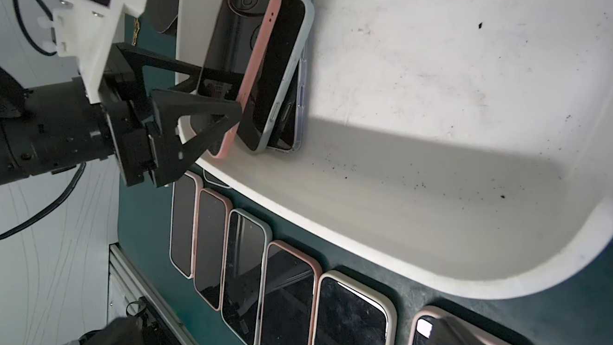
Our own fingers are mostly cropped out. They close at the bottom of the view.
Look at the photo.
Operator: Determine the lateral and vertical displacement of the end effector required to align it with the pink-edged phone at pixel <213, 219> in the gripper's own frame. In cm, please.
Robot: left 8.9 and down 17.1
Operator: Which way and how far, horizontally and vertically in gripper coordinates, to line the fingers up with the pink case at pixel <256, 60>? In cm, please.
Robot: left 1.9 and up 3.9
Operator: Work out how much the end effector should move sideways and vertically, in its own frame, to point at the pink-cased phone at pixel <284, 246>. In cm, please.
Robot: right 0.7 and down 13.8
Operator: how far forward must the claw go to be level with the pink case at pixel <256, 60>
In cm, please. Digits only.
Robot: 22.0
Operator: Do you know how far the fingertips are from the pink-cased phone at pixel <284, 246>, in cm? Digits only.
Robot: 24.3
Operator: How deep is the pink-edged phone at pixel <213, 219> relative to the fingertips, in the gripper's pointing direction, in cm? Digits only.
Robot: 28.9
